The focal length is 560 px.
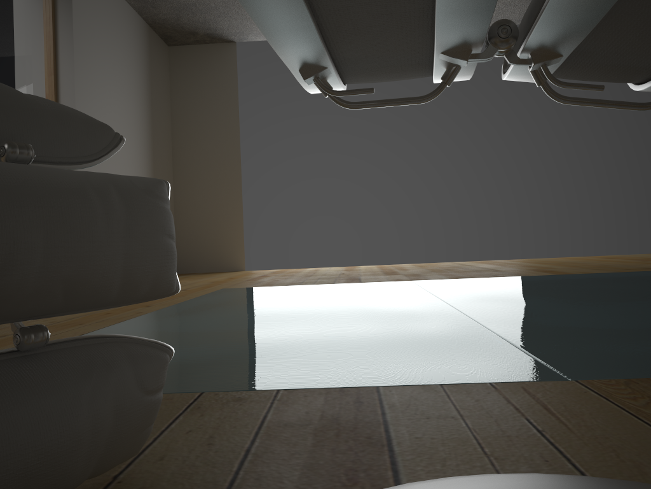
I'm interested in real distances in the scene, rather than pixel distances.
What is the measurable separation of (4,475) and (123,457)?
138 millimetres

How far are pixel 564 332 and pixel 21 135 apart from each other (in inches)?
46.5

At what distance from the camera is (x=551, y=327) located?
4.50 feet

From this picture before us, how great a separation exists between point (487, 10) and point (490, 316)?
1.42 m

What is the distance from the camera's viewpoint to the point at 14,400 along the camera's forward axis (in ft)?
1.41

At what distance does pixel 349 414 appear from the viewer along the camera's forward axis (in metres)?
0.74

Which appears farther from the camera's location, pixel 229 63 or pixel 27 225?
pixel 229 63

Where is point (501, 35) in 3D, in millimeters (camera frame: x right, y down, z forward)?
(115, -126, 368)

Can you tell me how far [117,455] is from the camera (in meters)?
0.52

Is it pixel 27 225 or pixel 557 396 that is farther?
pixel 557 396

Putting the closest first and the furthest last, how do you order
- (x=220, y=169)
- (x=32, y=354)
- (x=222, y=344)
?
(x=32, y=354) → (x=222, y=344) → (x=220, y=169)

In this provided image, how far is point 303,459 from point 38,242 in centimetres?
35

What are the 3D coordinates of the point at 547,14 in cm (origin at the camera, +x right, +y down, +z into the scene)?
(12, -12, 31)

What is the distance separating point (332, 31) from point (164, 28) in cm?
578

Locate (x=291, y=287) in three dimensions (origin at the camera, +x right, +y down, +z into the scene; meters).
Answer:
(-0.19, 0.34, 3.16)

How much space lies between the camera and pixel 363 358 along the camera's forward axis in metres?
1.10

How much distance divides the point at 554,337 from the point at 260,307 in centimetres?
119

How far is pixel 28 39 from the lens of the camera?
12.0 ft

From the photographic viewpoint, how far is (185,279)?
472 cm

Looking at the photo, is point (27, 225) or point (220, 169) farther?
point (220, 169)

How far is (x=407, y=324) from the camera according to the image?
1.53 m

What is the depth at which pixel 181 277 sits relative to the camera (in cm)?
513

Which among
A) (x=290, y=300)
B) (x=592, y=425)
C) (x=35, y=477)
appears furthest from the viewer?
(x=290, y=300)
